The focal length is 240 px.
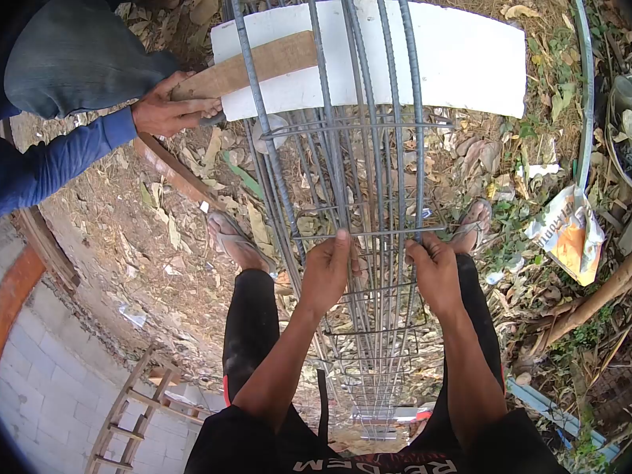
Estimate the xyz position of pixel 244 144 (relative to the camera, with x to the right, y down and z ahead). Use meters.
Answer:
(-0.173, -0.221, 0.536)

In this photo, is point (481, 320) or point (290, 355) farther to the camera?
point (481, 320)

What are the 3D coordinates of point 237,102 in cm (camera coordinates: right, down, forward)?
(-14.3, -24.1, 37.4)

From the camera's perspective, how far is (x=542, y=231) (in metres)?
0.511

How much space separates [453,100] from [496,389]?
0.481 meters

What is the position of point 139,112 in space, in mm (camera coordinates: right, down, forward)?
(-296, -204, 286)

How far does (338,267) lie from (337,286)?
0.089 ft

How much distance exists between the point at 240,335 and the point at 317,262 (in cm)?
26.4

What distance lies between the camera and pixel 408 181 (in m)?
0.562

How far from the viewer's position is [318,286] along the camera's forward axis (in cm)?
33.7

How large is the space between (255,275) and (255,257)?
67 millimetres

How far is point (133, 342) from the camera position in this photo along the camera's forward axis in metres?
1.646

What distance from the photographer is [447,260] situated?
30.4cm

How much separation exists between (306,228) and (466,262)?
436mm

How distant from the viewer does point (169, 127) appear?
1.022ft

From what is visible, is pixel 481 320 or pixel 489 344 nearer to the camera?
pixel 489 344

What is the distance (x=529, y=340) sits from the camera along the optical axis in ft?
2.316

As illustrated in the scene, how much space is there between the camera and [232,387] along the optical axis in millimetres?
361

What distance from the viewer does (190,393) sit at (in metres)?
1.993

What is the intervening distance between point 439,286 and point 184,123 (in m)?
0.455
